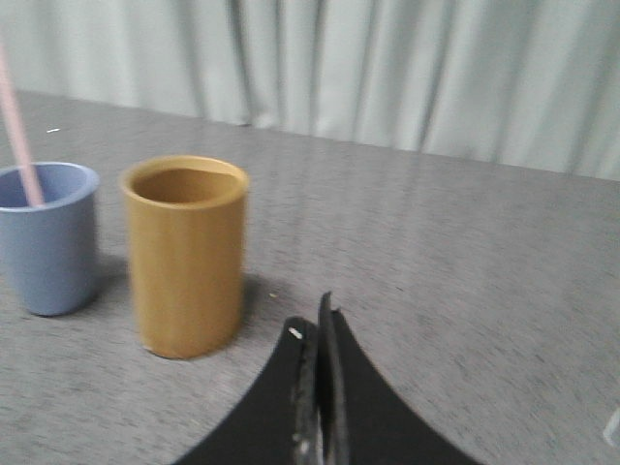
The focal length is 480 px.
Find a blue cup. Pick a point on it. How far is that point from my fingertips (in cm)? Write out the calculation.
Where the fingertips would meet: pixel (319, 352), depth ≈ 11.7 cm
Blue cup: pixel (48, 241), depth ≈ 33.7 cm
Forward = object depth - fingertip depth = 33.7 - 11.7 = 22.0 cm
Right of the fingertips ≈ -18.4 cm
Down from the fingertips ≈ -1.8 cm
Total distance = sqrt(forward^2 + right^2 + down^2) = sqrt(22.0^2 + (-18.4)^2 + (-1.8)^2) = 28.7 cm
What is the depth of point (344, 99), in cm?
73.7
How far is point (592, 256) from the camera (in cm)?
52.3
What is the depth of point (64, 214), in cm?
33.4
